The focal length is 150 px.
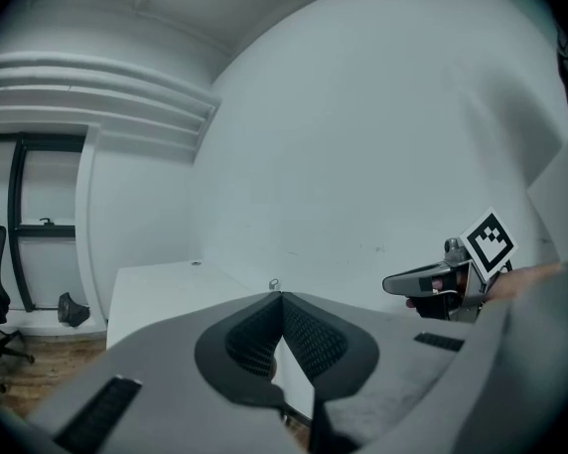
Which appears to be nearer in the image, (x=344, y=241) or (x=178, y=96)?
(x=344, y=241)

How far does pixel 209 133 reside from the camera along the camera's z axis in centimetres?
110.2

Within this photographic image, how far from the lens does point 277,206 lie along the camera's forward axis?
0.583 metres

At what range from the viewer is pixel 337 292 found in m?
0.433

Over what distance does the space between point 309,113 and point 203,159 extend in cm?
106.6

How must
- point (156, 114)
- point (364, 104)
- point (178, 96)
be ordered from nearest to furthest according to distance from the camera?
point (364, 104) → point (178, 96) → point (156, 114)

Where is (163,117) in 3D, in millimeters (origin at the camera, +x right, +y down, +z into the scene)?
(-1162, -1040, 993)

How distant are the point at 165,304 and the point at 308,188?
2.384 ft

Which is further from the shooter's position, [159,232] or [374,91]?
[159,232]

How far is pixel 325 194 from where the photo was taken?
45.6cm

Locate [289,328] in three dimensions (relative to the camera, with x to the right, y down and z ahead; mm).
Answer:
(4, 72, 96)

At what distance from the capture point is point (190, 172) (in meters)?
1.333

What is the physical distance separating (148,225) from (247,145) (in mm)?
1194

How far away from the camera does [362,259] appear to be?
38.6 centimetres

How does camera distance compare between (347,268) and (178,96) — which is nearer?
(347,268)

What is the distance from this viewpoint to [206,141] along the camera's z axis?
44.63 inches

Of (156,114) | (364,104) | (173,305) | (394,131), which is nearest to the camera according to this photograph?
(394,131)

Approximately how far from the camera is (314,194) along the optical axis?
0.480 meters

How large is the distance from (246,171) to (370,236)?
62.7 centimetres

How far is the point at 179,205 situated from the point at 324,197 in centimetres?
144.6

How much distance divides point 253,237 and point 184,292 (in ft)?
1.406

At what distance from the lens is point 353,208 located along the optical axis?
40.1 centimetres

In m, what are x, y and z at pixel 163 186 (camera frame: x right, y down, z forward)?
(-1.139, -0.374, 1.157)
